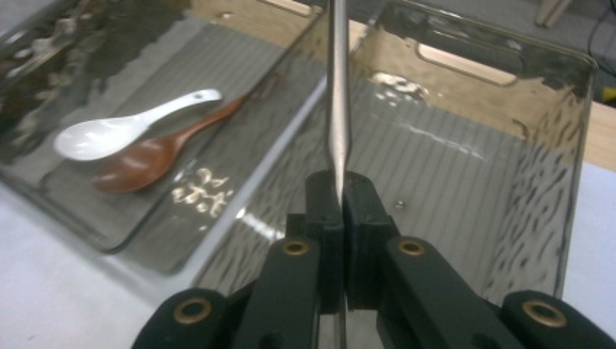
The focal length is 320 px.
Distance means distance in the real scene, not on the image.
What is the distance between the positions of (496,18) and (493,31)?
1.40m

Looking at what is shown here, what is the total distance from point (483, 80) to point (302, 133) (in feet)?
0.57

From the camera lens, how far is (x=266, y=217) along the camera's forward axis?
199 millimetres

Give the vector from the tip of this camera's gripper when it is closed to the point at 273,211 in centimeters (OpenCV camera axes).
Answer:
(-3.1, 1.6, 9.6)

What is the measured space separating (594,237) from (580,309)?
57 millimetres

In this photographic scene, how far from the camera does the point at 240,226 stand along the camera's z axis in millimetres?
169

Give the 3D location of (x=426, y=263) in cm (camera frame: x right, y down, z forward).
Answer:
(2.5, 1.8, 6.5)

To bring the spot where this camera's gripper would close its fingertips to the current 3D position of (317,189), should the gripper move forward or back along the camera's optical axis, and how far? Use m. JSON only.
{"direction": "back", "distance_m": 0.019}

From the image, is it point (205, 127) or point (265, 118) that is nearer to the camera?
point (265, 118)

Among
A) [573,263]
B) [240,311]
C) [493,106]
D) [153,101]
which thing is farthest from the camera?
[153,101]

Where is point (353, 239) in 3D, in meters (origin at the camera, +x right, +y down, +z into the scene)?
(0.011, 0.015, 0.076)

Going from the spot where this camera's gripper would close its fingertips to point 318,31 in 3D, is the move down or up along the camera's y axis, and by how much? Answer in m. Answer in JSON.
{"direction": "up", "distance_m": 0.122}

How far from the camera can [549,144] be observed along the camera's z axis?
0.22 m

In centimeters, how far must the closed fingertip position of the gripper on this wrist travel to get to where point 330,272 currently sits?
3.9

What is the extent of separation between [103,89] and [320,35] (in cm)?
21.1

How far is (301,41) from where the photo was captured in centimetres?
23.0

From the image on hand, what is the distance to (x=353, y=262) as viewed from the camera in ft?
0.25

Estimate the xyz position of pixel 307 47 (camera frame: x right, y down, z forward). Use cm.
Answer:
(0.0, -9.9, 24.4)

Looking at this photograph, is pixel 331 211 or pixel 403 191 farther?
pixel 403 191

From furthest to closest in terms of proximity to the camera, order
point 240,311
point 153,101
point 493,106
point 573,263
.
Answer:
point 153,101
point 493,106
point 573,263
point 240,311

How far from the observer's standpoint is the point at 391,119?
0.28 m

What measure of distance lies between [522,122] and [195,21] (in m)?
0.34

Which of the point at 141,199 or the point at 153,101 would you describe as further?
the point at 153,101

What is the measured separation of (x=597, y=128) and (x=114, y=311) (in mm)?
428

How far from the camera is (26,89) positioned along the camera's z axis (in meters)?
0.25

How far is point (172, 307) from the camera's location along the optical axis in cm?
5.6

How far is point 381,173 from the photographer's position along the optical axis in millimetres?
258
